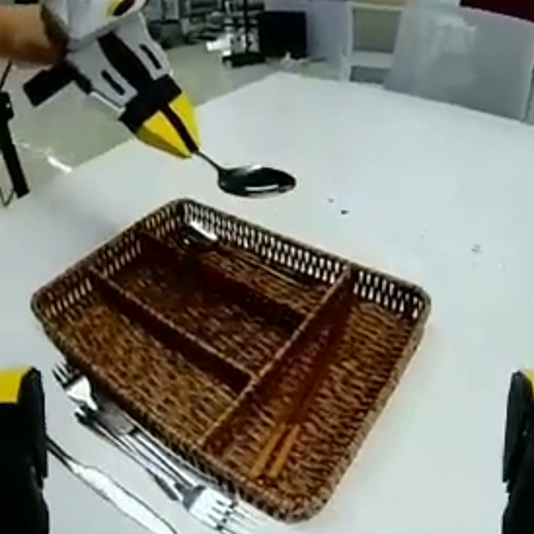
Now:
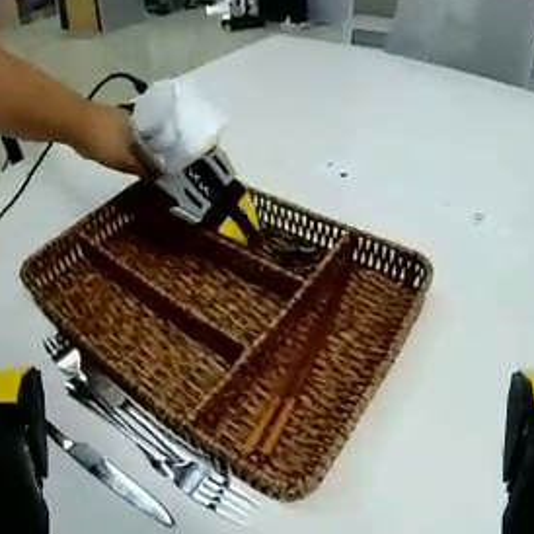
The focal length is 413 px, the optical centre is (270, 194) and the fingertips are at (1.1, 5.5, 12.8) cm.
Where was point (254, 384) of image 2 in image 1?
[259, 412]
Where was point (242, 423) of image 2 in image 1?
[248, 449]
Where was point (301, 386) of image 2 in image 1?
[305, 414]
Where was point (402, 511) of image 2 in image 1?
[403, 531]
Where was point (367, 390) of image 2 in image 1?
[368, 416]
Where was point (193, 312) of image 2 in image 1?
[201, 344]
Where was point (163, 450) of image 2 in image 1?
[172, 474]
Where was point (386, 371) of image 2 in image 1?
[387, 398]
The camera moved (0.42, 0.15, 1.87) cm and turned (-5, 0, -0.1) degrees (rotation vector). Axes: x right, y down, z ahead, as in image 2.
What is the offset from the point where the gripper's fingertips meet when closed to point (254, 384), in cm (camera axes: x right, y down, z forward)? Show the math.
Same point in image 1: (259, 412)
Lens distortion: too large to triangulate
Depth ≈ 32.5 cm
Right of the camera ≈ -1.4 cm
Down from the camera ≈ 16.3 cm
Offset = (right, down, depth) − fingertips = (-1.4, 16.3, 32.5) − (1.1, 5.5, 12.8) = (-2.5, 10.8, 19.7) cm
Between the fingers? no
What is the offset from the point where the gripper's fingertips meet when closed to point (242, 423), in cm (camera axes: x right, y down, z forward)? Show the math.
Same point in image 1: (248, 449)
Lens distortion: too large to triangulate
Depth ≈ 29.7 cm
Right of the camera ≈ -2.3 cm
Down from the camera ≈ 18.7 cm
Offset = (right, down, depth) − fingertips = (-2.3, 18.7, 29.7) − (1.1, 5.5, 12.8) = (-3.4, 13.2, 16.9) cm
Between the fingers? no
